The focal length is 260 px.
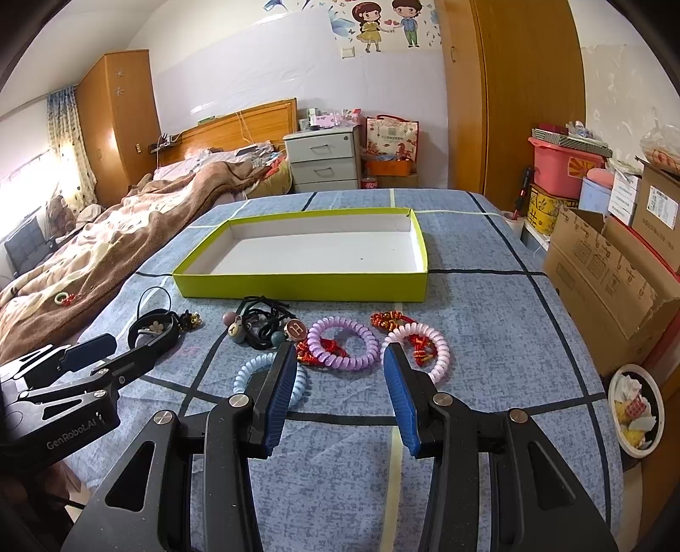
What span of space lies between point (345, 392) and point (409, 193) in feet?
1.331

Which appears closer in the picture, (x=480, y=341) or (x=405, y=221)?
(x=480, y=341)

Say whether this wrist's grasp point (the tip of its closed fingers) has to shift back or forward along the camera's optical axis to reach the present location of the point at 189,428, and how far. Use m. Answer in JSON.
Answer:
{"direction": "back", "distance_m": 0.064}

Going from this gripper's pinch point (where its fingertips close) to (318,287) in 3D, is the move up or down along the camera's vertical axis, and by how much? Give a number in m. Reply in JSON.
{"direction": "up", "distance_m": 0.035}

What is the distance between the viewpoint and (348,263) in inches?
11.54

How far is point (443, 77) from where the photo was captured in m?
1.245

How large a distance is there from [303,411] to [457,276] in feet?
0.651

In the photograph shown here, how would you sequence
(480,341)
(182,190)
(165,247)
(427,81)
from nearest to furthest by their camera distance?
(480,341) → (165,247) → (182,190) → (427,81)

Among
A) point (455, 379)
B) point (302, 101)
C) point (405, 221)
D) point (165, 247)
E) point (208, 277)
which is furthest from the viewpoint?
point (302, 101)

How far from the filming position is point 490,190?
3.144 feet

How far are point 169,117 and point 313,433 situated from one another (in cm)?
276.1

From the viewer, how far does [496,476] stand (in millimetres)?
52

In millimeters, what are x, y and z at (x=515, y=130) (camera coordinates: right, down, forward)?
(730, -638, 749)

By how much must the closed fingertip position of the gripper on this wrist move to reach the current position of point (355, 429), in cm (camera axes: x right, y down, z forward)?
(0.9, 5.4, 1.6)

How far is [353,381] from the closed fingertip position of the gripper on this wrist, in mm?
57

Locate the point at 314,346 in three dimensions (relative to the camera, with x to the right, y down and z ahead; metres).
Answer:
(-0.017, 0.044, 0.182)

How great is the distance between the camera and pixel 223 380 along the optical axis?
183 millimetres

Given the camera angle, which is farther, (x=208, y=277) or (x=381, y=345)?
(x=208, y=277)

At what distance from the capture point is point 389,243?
321 millimetres

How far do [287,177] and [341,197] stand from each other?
42.55 inches

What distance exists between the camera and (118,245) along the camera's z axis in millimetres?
603

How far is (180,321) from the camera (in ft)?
0.765

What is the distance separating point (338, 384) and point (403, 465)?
0.073m

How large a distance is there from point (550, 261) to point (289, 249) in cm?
72.5

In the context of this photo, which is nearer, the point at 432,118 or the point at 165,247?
the point at 165,247

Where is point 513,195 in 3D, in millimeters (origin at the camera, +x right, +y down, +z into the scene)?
(780, -397, 926)

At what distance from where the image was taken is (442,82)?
127.2cm
